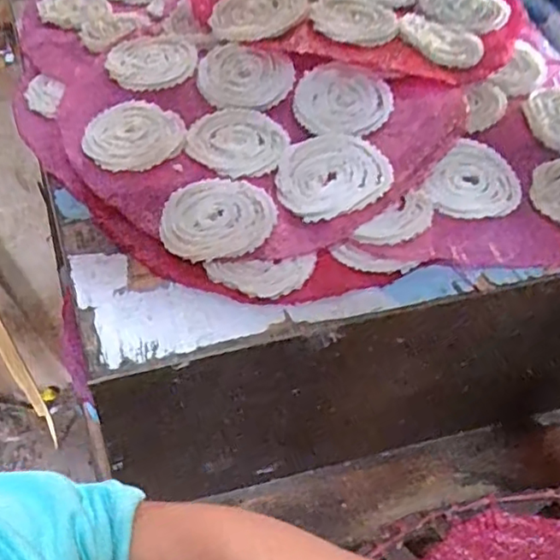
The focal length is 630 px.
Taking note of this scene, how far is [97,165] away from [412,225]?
25.2cm

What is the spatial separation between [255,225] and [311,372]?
4.60 inches

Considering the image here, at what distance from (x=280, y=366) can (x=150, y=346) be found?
0.10m

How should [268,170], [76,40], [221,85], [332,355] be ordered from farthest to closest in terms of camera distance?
[76,40] → [221,85] → [268,170] → [332,355]

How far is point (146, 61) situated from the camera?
58.6 cm

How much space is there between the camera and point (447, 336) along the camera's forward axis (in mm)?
499

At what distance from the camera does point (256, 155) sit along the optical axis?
529mm

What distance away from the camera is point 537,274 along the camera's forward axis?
0.49 meters

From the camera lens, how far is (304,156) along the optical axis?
0.53 metres

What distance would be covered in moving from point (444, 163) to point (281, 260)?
164mm

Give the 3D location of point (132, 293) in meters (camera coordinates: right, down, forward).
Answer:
(-0.107, 0.010, 0.447)

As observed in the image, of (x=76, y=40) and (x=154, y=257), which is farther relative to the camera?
(x=76, y=40)

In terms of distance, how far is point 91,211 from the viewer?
19.21 inches

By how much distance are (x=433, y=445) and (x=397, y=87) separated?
1.111 feet

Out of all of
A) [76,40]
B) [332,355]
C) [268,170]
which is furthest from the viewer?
[76,40]

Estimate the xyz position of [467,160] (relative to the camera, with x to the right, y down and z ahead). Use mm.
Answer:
(147, -92, 548)

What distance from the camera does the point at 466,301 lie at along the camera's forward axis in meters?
0.48

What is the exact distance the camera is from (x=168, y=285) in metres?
0.46

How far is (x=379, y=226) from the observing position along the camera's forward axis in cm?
48.8

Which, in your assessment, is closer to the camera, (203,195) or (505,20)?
(203,195)

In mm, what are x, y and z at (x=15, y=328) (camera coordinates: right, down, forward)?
(-567, 102, 1289)

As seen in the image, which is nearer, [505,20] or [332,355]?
[332,355]

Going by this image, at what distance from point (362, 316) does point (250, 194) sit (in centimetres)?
12.8
